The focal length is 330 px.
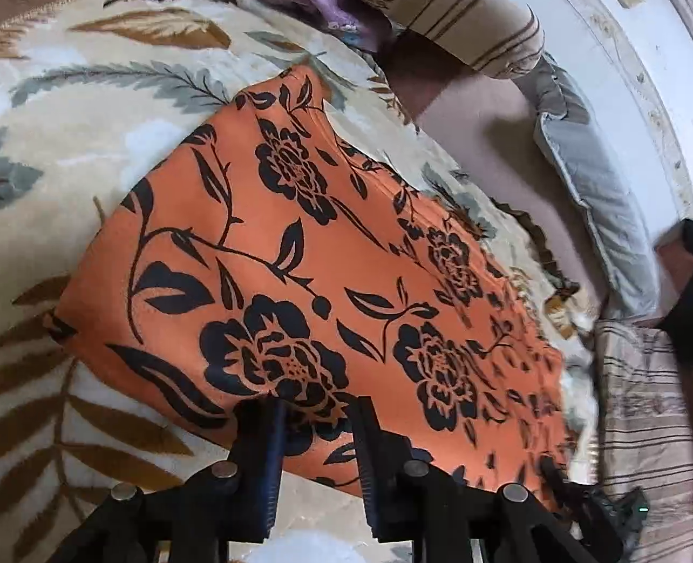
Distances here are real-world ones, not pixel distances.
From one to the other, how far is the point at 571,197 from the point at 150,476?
26.63 inches

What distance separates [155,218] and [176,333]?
4.6 cm

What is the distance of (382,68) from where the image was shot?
0.469 metres

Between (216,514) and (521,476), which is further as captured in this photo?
(521,476)

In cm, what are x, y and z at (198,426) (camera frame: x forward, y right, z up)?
(10.3, -5.3, -5.2)

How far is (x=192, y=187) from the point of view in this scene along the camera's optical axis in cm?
13.3

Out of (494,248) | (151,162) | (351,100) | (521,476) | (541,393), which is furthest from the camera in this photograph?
(494,248)

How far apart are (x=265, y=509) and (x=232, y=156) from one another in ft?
0.518

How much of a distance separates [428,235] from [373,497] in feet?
0.845

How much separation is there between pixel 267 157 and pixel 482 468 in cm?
22.5

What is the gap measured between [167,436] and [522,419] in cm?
25.4

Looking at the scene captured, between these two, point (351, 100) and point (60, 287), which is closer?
point (60, 287)

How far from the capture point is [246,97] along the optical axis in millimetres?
183

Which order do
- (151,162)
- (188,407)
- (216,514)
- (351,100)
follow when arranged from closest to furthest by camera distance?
1. (216,514)
2. (188,407)
3. (151,162)
4. (351,100)

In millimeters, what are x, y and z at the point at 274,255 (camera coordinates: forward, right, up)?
(161, -35, 13)

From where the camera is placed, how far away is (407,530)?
61 mm

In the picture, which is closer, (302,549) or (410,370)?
(302,549)

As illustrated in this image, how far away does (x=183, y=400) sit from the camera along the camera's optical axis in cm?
9.9

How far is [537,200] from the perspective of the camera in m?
0.540

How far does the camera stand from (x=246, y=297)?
14.4 cm

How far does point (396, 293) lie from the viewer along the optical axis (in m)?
0.203

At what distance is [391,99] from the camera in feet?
1.471

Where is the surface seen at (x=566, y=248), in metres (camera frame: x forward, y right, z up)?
(0.578, 0.459, 0.082)
